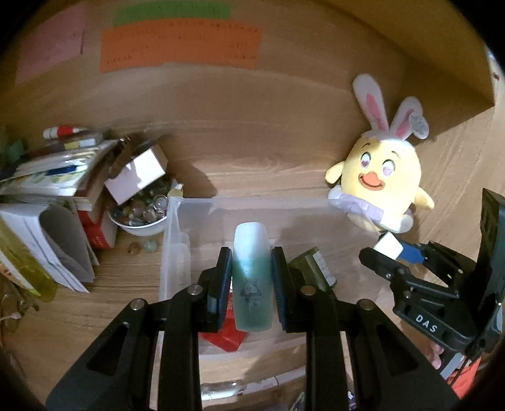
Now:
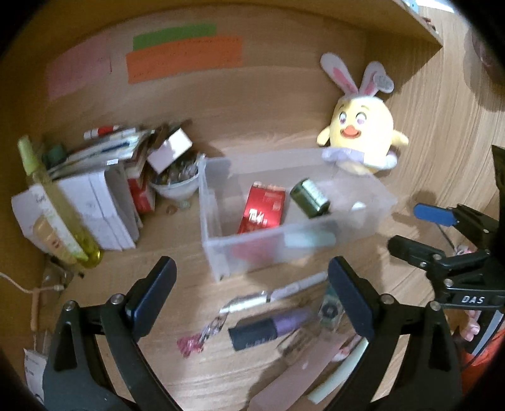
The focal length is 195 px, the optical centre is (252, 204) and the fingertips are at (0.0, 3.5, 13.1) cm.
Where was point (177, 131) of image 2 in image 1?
[148, 151]
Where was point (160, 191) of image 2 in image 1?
[121, 226]
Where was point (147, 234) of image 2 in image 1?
[105, 275]
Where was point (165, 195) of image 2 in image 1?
[127, 231]
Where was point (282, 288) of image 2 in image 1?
[257, 383]
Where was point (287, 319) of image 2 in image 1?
out of view
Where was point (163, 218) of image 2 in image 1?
[125, 258]
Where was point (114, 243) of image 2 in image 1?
[65, 283]
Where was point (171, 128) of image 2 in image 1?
[143, 143]
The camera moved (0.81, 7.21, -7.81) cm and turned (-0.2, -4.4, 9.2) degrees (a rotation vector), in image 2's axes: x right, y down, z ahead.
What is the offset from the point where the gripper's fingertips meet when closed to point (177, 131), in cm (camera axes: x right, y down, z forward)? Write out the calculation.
Match in image 1: (148, 151)
Lens distortion: too large to triangulate
Depth ≈ 26.8 cm
Right of the camera ≈ -11.4 cm
Down from the camera ≈ -11.2 cm
Offset = (right, down, depth) - fingertips = (-11.4, -11.2, 26.8) - (0.0, 3.5, 13.1) = (-11.4, -14.7, 13.7) cm
Between the fingers? no
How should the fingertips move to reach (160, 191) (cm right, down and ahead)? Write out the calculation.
Match in image 1: (121, 226)
Lens distortion: too large to triangulate
Depth ≈ 29.0 cm
Right of the camera ≈ -14.8 cm
Down from the camera ≈ -2.2 cm
Offset = (right, down, depth) - fingertips = (-14.8, -2.2, 29.0) - (0.0, 3.5, 13.1) = (-14.8, -5.7, 15.9) cm
Between the fingers? no
